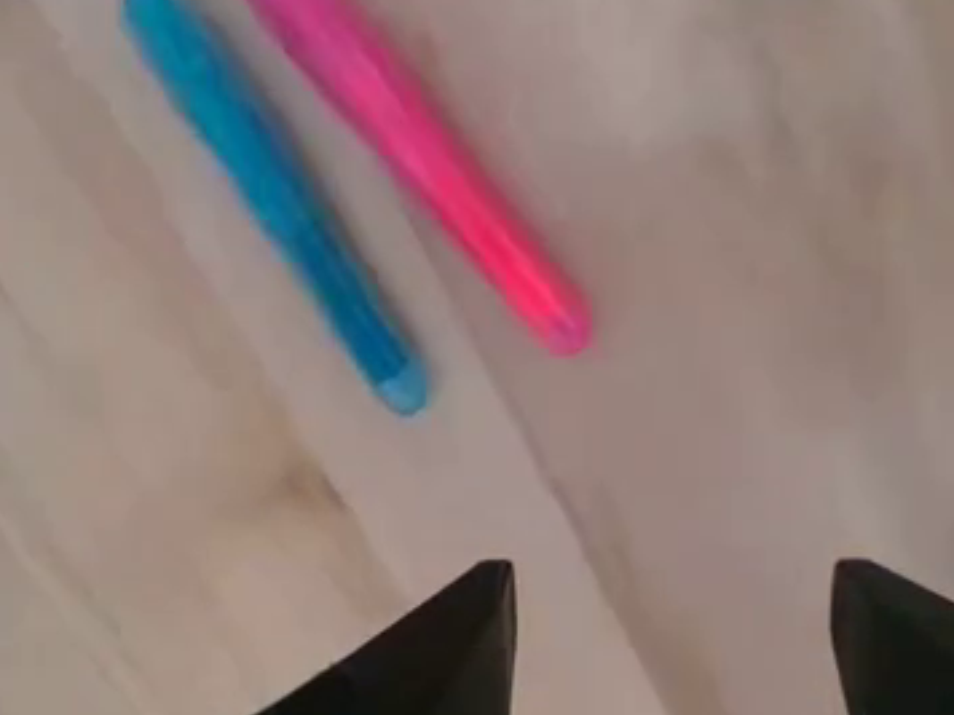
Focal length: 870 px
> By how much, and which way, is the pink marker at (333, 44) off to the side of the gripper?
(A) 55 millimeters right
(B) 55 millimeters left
B
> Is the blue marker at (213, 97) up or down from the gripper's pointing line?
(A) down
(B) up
B
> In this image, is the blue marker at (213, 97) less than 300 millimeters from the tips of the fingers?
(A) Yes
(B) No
A
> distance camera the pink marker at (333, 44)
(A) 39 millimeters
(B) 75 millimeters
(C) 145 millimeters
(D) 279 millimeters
C
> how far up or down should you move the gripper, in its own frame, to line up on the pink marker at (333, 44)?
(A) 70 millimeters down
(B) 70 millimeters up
B
